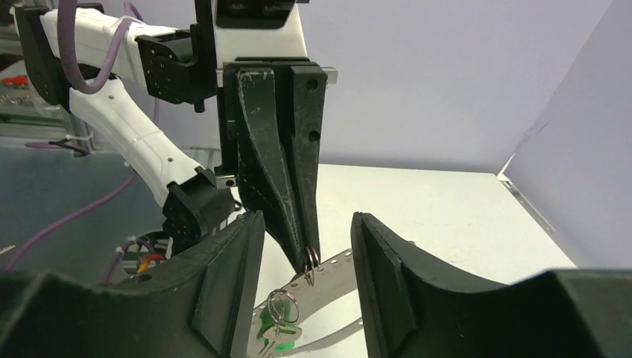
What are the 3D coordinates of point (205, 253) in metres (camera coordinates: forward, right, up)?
(0.093, -0.031, -0.022)

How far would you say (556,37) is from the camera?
67.6 cm

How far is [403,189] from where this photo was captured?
29.95 inches

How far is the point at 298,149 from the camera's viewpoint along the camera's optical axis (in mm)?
198

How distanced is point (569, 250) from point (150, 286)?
2.917 feet

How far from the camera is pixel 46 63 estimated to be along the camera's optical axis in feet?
1.306

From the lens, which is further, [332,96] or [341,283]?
[332,96]

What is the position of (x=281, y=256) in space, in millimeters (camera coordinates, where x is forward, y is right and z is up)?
(546, -54, -131)

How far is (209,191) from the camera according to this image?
43.3 cm

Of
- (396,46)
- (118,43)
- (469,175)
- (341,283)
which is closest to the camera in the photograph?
(341,283)

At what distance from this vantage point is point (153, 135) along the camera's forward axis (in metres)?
0.441

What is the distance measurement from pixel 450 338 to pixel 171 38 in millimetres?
344

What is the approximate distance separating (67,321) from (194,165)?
0.435m

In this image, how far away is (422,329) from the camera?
0.062 m

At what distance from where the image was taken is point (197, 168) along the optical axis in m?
0.447

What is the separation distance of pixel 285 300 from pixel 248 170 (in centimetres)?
8.9

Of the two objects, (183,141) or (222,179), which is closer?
(222,179)
